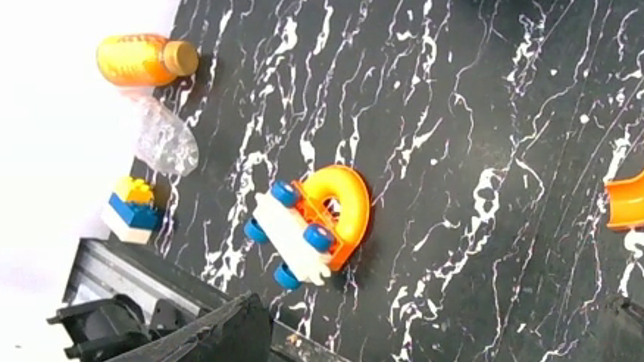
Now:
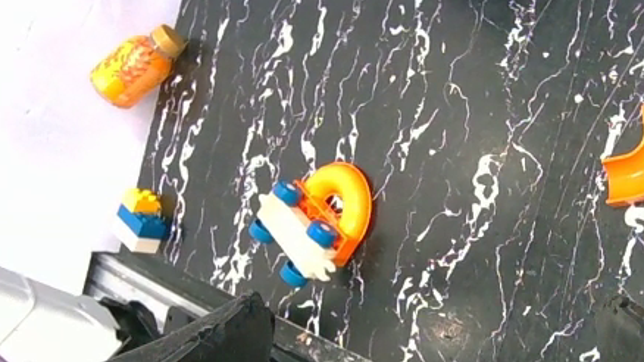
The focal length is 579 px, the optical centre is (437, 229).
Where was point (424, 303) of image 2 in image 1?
[418, 313]
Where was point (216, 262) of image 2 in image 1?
[208, 257]
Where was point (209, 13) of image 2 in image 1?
[212, 3]
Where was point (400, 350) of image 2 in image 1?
[391, 359]
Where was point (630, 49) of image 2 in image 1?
[638, 73]
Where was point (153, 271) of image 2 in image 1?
[143, 261]
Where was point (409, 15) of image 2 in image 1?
[417, 21]
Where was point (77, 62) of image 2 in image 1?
[74, 45]
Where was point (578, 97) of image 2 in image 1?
[584, 118]
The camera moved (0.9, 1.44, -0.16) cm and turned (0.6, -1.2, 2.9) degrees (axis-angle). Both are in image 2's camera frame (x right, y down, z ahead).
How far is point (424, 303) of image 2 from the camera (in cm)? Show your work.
In image 1: (418, 313)
Lens distortion: small
With the camera's turn undone = (418, 313) rotated by (-0.6, 1.2, -2.9) degrees = (435, 320)
Parallax in y = 320 - 303 = 17 px
Pixels from centre = 320 - 229 = 91 px
Depth = (focal length * move down - pixels from centre * move ahead) / parallax = (579 * 1.44 - 91 * (-0.16)) / 17 = (833.76 - (-14.56)) / 17 = 848.32 / 17 = 49.9 cm
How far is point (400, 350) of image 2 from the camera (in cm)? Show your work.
In image 1: (391, 359)
Lens distortion: small
With the camera's turn undone = (391, 359) rotated by (-0.6, 1.2, -2.9) degrees = (410, 367)
Parallax in y = 367 - 350 = 17 px
Pixels from centre = 367 - 229 = 138 px
Depth = (focal length * move down - pixels from centre * move ahead) / parallax = (579 * 1.44 - 138 * (-0.16)) / 17 = (833.76 - (-22.08)) / 17 = 855.84 / 17 = 50.3 cm
